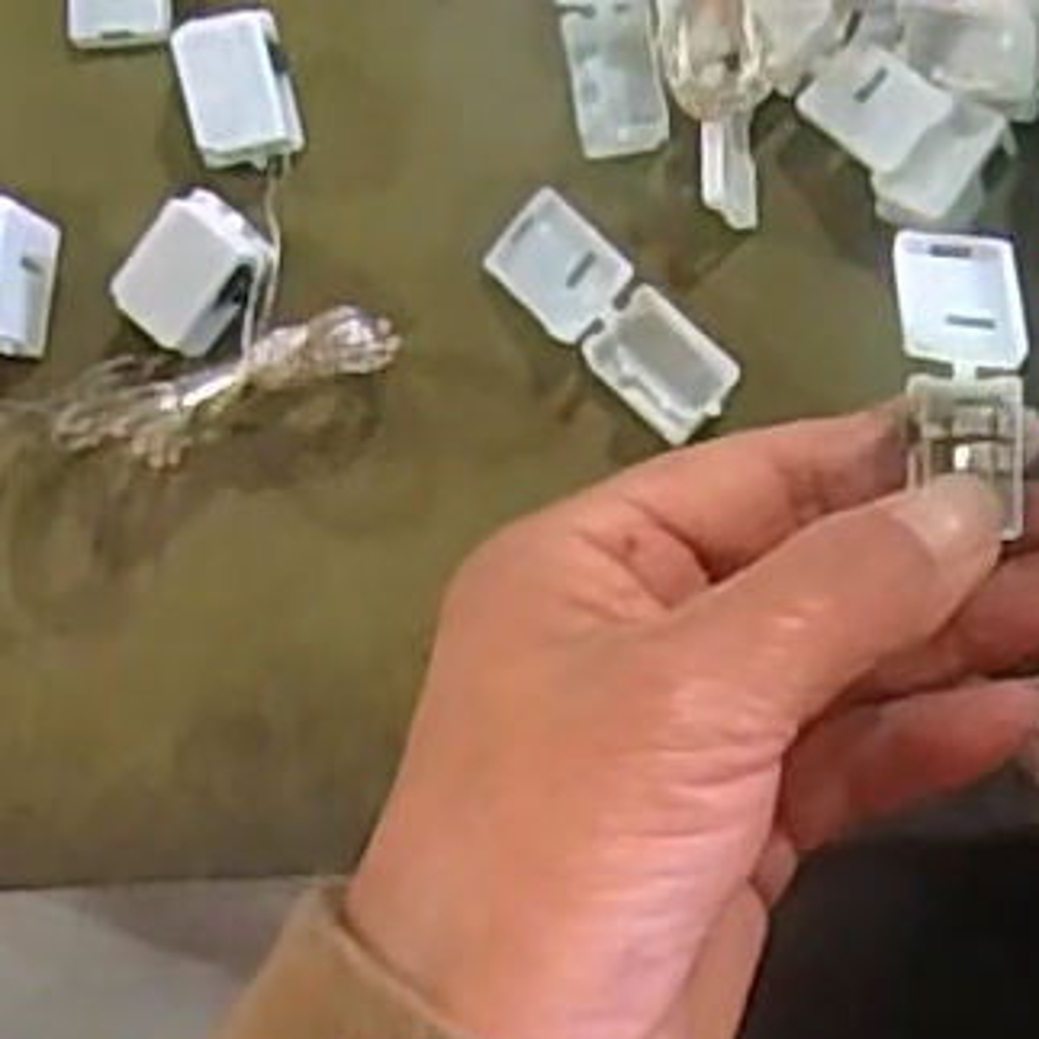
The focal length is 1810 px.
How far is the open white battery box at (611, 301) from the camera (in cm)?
34.2
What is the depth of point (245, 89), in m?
0.337
